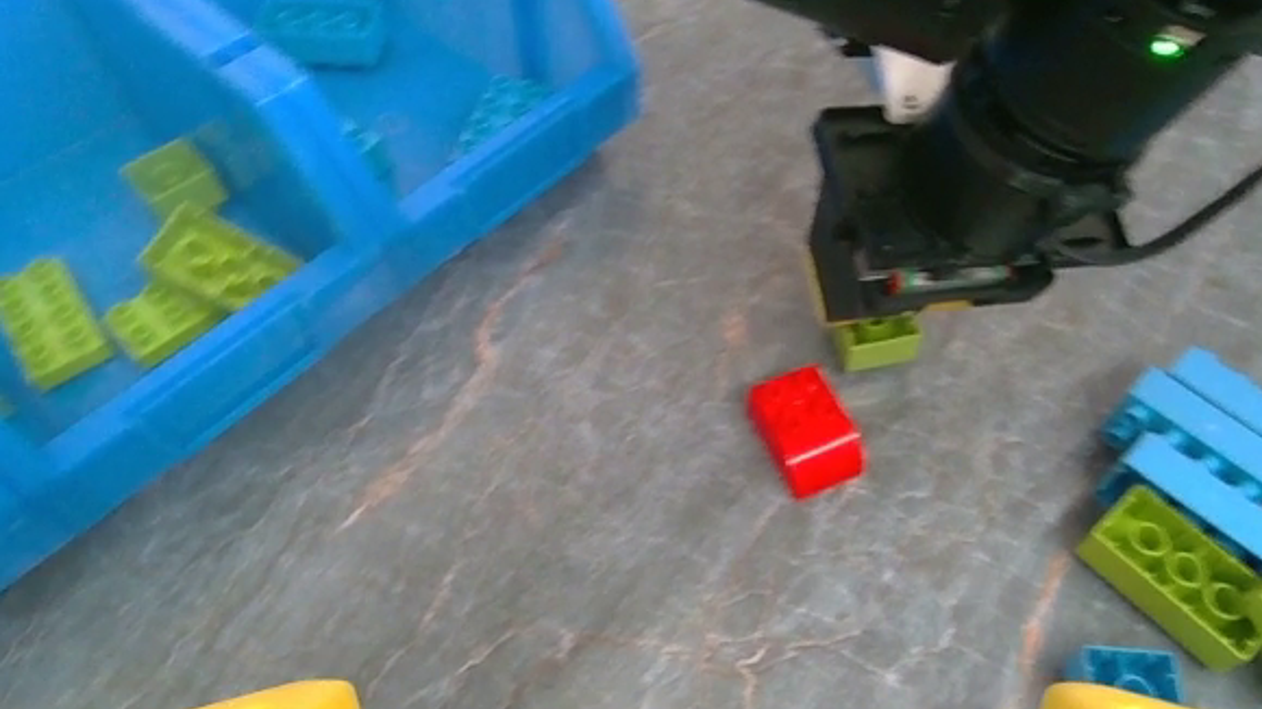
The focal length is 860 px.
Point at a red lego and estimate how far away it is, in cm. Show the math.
Pixel: (810, 436)
Edge pixels: (777, 376), (838, 484)
Apparent size = √((838 − 777)² + (484 − 376)²) = 124 px
Real size ≈ 5.1 cm
Distance = focal length × real size ÷ apparent size = 860 × 5.1 ÷ 124 = 35.4 cm
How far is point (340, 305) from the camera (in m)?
0.349
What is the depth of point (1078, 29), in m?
0.201
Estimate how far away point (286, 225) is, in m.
0.387
